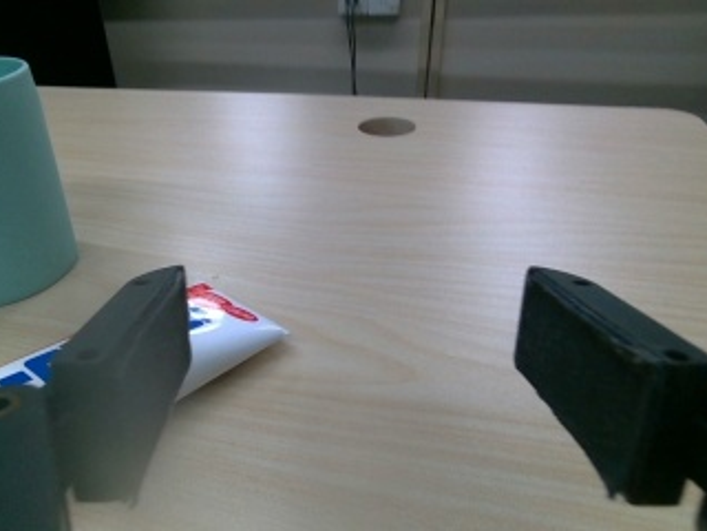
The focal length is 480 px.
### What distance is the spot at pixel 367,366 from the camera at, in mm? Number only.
194

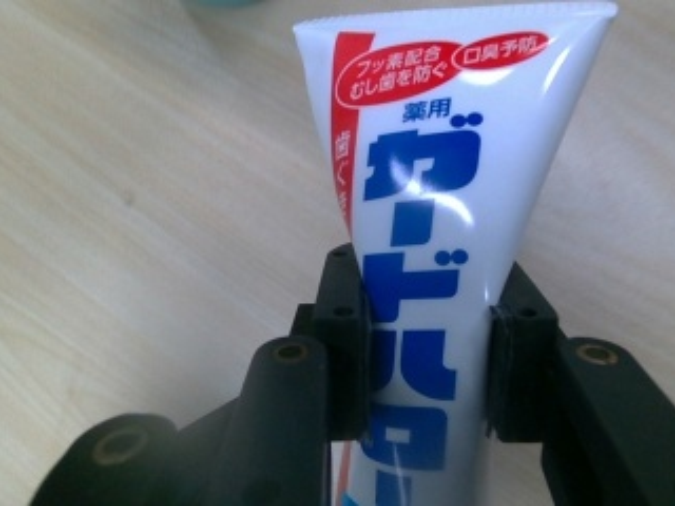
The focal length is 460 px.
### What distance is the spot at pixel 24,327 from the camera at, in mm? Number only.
199

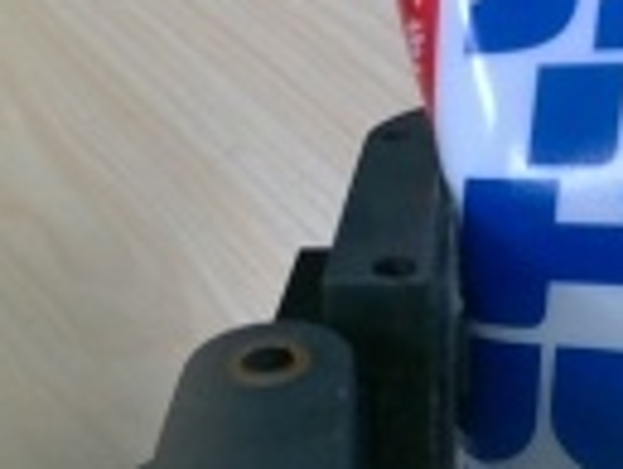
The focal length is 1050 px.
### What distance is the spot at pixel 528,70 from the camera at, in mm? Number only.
76

